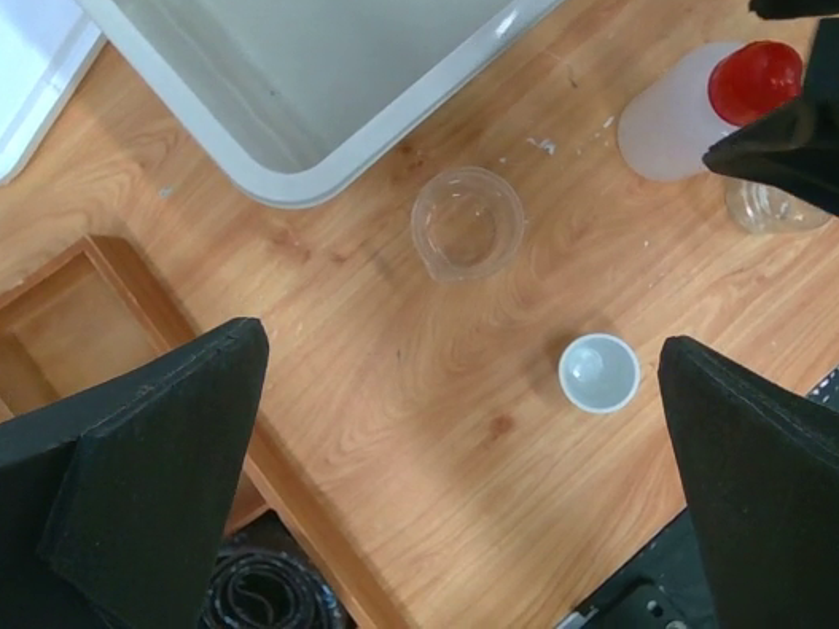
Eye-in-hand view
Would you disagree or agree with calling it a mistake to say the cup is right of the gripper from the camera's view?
disagree
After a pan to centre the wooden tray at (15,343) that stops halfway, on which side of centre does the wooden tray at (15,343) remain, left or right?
left
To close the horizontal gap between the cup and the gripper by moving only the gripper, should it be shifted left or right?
right
